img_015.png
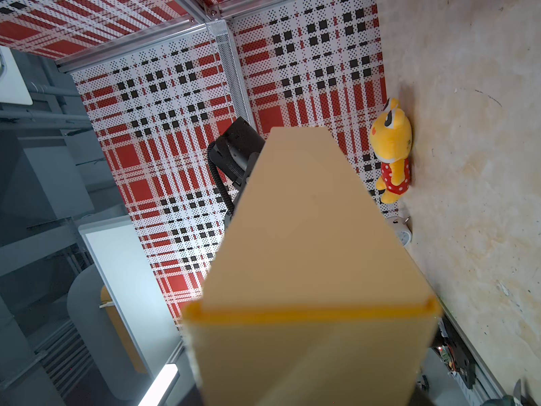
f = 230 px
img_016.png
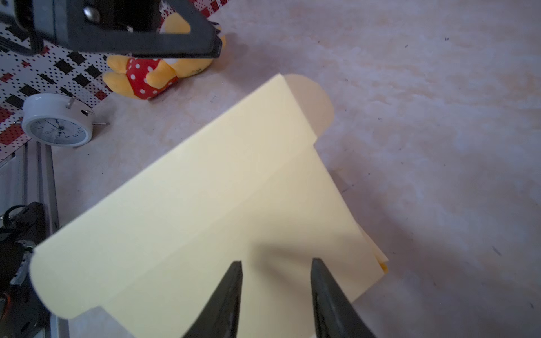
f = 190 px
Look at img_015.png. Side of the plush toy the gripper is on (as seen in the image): left
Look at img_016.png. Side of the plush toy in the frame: left.
